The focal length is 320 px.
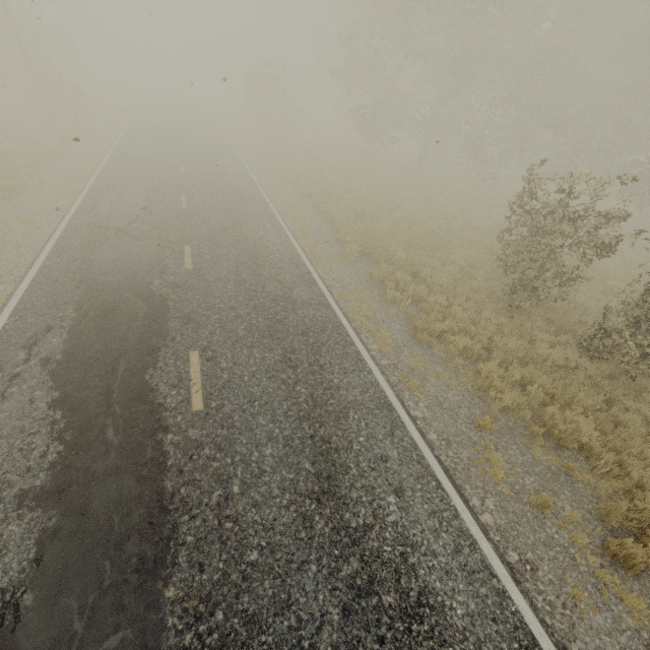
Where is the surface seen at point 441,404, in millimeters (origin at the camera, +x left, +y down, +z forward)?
(-2429, 1665, 6789)

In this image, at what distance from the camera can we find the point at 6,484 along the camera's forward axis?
427 centimetres

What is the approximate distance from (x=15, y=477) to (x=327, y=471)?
13.9 feet

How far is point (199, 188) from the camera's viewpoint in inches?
583

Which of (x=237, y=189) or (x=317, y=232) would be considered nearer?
(x=317, y=232)

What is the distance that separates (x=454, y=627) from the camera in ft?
12.4

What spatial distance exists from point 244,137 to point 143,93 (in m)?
26.5

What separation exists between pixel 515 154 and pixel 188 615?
27546 mm

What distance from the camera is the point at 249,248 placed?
10742mm

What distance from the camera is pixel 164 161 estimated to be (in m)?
17.5

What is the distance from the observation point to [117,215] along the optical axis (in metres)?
11.3

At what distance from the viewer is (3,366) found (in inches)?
227

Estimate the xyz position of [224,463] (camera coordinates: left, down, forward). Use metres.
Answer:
(1.49, 2.07, 4.84)

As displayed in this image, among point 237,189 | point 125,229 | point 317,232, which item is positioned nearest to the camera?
point 125,229

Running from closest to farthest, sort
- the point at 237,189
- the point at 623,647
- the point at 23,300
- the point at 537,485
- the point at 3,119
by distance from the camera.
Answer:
the point at 623,647, the point at 537,485, the point at 23,300, the point at 237,189, the point at 3,119

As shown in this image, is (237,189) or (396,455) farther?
(237,189)

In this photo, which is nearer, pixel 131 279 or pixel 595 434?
pixel 595 434

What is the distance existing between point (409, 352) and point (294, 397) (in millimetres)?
3367

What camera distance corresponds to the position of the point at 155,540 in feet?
13.0

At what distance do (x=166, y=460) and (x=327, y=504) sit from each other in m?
2.43

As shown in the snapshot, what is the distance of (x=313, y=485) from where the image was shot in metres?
4.79

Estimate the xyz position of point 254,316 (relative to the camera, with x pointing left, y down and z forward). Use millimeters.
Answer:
(1699, -208, 7824)

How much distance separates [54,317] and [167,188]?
9.37m
